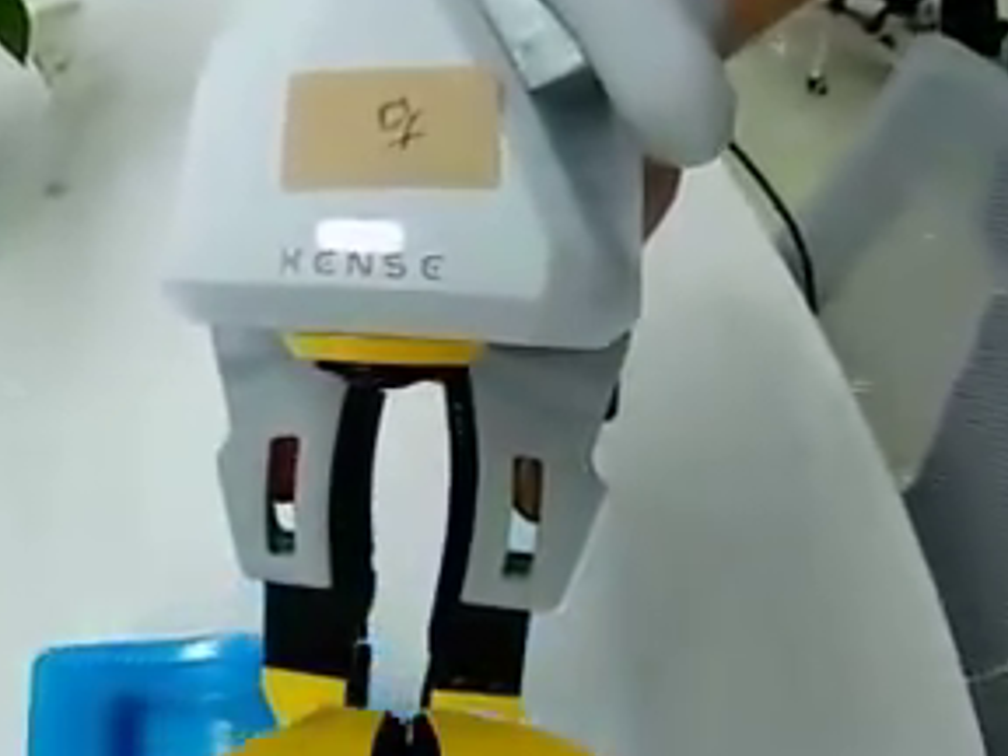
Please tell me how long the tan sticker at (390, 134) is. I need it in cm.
Looks like 2.5 cm.
